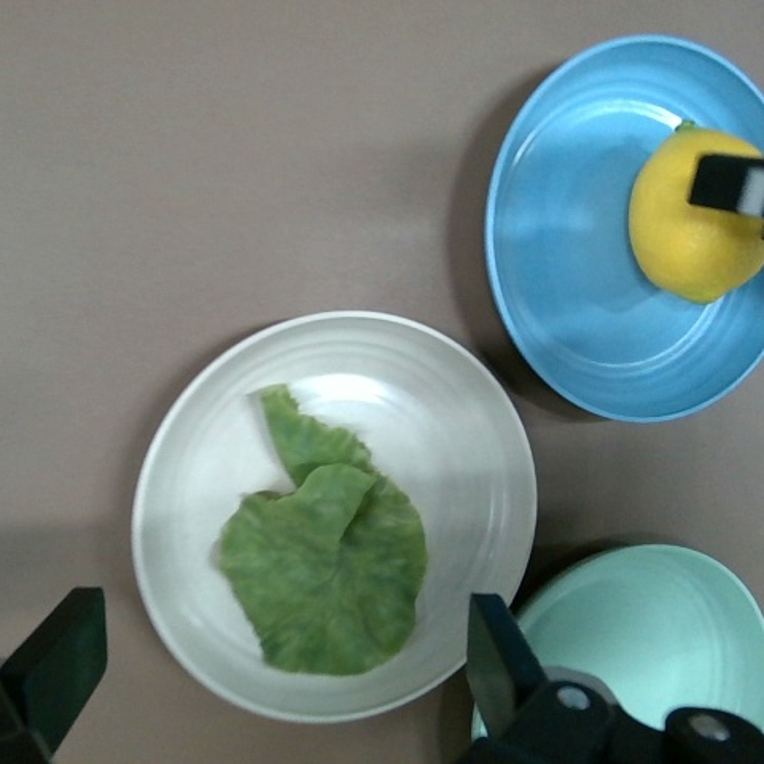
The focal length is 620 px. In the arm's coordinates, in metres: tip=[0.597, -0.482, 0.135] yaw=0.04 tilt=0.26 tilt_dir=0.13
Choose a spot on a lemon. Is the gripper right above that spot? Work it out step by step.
Lemon: pixel (694, 214)
Going straight down, the gripper lands at: (232, 501)
Gap right in the image: about 0.222 m
Gap up in the image: about 0.135 m
Image right, in the arm's axes = (cos(yaw), sin(yaw)) = (cos(0.04), sin(0.04)) = (0.999, 0.040)
Image up, in the arm's axes = (-sin(yaw), cos(yaw)) = (-0.040, 0.999)
Move = gap right * image right + gap up * image up = 0.222 * (0.999, 0.040) + 0.135 * (-0.040, 0.999) = (0.216, 0.144) m
Goal = tip + move = (0.597, -0.482) + (0.216, 0.144) = (0.813, -0.338) m
Distance to move = sqrt(0.216^2 + 0.144^2) = 0.260 m
Lined up (within 0.02 m)? 0.260 >= 0.02, so no
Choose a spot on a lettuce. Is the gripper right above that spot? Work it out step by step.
Lettuce: pixel (322, 559)
Going straight down, the gripper lands at: (232, 501)
Gap right in the image: about 0.041 m
Gap up in the image: about -0.028 m
Image right, in the arm's axes = (cos(yaw), sin(yaw)) = (cos(0.04), sin(0.04)) = (0.999, 0.040)
Image up, in the arm's axes = (-sin(yaw), cos(yaw)) = (-0.040, 0.999)
Move = gap right * image right + gap up * image up = 0.041 * (0.999, 0.040) + (-0.028) * (-0.040, 0.999) = (0.042, -0.026) m
Goal = tip + move = (0.597, -0.482) + (0.042, -0.026) = (0.639, -0.508) m
Distance to move = sqrt(0.042^2 + (-0.026)^2) = 0.049 m
Lined up (within 0.02 m)? 0.049 >= 0.02, so no
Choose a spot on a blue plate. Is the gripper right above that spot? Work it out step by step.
Blue plate: pixel (576, 241)
Going straight down, the gripper lands at: (232, 501)
Gap right in the image: about 0.187 m
Gap up in the image: about 0.129 m
Image right, in the arm's axes = (cos(yaw), sin(yaw)) = (cos(0.04), sin(0.04)) = (0.999, 0.040)
Image up, in the arm's axes = (-sin(yaw), cos(yaw)) = (-0.040, 0.999)
Move = gap right * image right + gap up * image up = 0.187 * (0.999, 0.040) + 0.129 * (-0.040, 0.999) = (0.182, 0.136) m
Goal = tip + move = (0.597, -0.482) + (0.182, 0.136) = (0.779, -0.346) m
Distance to move = sqrt(0.182^2 + 0.136^2) = 0.227 m
Lined up (within 0.02 m)? 0.227 >= 0.02, so no
